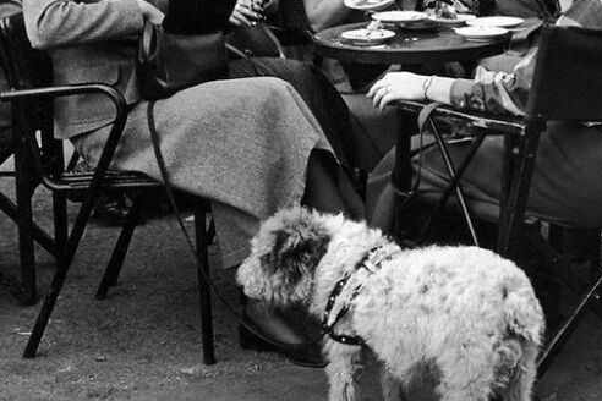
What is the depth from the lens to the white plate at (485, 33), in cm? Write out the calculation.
Opposite edges: (454, 31), (508, 32)
Actual size across the view ≈ 18.6 cm
Size in the image = √((508 - 454)² + (32 - 31)²) = 54 px
Focal length ≈ 1310 px
Depth = focal length · actual size / size in the image = 1310 · 18.6 / 54 = 451.2 cm
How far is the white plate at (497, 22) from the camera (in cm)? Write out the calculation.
Opposite edges: (476, 21), (523, 23)
Actual size across the view ≈ 17.1 cm
Size in the image = √((523 - 476)² + (23 - 21)²) = 47 px
Depth = focal length · actual size / size in the image = 1310 · 17.1 / 47 = 476.6 cm
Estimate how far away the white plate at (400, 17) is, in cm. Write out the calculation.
Opposite edges: (372, 17), (428, 17)
Actual size across the view ≈ 20.0 cm
Size in the image = 428 - 372 = 56 px
Depth = focal length · actual size / size in the image = 1310 · 20.0 / 56 = 467.9 cm
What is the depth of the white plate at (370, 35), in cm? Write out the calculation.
Opposite edges: (340, 36), (395, 36)
Actual size across the view ≈ 18.9 cm
Size in the image = 395 - 340 = 55 px
Depth = focal length · actual size / size in the image = 1310 · 18.9 / 55 = 450.2 cm
